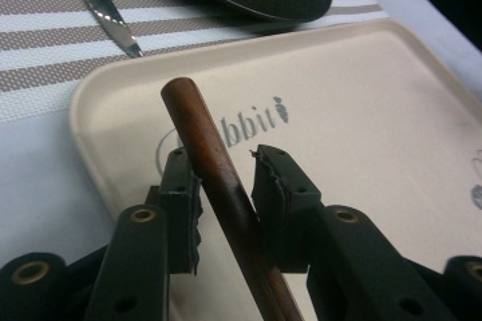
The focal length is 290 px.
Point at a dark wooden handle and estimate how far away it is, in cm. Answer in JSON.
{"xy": [209, 146], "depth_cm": 8.6}
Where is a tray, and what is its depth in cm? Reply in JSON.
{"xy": [350, 121], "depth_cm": 21.0}
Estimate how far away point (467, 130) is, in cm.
28.7
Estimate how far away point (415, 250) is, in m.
0.176
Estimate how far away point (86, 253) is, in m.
0.107
